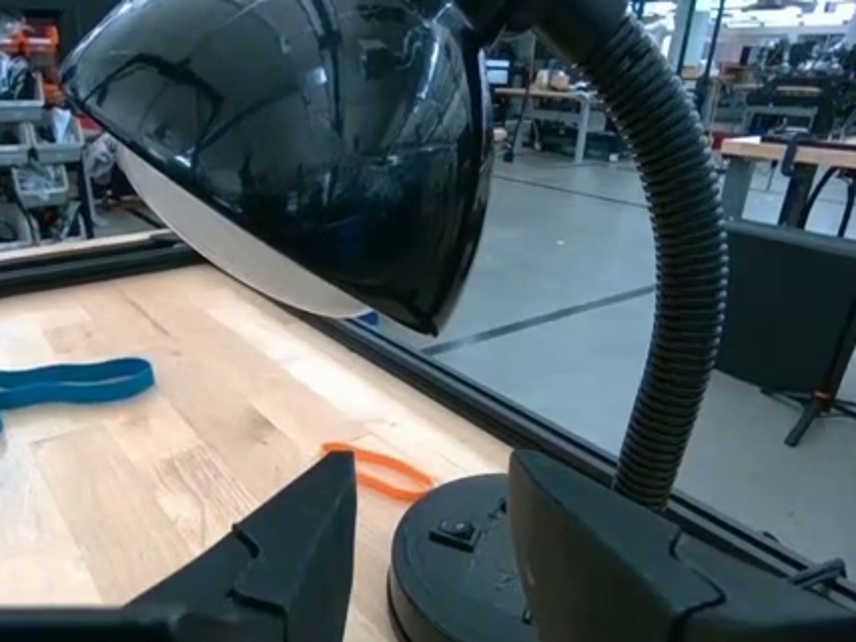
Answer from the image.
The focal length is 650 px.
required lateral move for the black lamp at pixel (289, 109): left
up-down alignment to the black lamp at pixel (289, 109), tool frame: 5.9 centimeters up
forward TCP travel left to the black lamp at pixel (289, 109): 7.7 centimeters
